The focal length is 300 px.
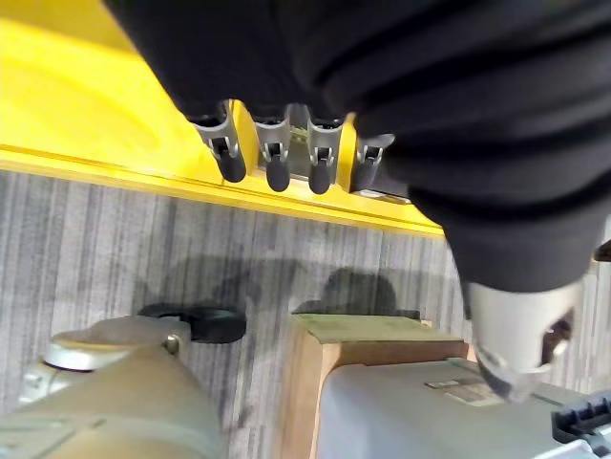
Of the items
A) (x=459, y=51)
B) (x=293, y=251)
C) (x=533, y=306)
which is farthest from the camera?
(x=293, y=251)

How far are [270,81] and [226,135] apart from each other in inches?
2.77

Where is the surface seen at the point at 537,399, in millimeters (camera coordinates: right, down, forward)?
(233, 157, 310)

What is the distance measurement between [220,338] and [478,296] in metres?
0.56

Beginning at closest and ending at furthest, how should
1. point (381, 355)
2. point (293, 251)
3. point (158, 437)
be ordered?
1. point (158, 437)
2. point (381, 355)
3. point (293, 251)

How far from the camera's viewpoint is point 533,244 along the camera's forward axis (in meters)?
0.06

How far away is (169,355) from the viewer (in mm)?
315

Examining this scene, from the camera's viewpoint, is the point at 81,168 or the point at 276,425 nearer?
the point at 81,168

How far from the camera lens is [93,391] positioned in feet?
0.61

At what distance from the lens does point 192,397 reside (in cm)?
21.2

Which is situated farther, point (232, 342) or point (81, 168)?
point (232, 342)

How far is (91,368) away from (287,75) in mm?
321

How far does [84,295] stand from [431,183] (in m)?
0.62

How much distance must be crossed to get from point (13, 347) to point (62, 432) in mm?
522

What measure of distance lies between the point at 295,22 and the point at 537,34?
38 millimetres

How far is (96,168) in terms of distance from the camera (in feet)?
0.99

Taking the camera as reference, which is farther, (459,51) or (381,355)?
(381,355)

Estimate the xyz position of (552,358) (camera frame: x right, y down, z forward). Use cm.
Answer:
(5.8, 2.7, 7.2)

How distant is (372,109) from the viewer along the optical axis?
6.1 centimetres

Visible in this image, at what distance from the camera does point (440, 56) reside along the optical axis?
0.148ft

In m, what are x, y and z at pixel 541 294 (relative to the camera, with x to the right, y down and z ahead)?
(0.048, 0.010, 0.062)

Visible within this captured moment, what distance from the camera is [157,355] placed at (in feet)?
0.94

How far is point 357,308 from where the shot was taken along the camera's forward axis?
0.66 metres
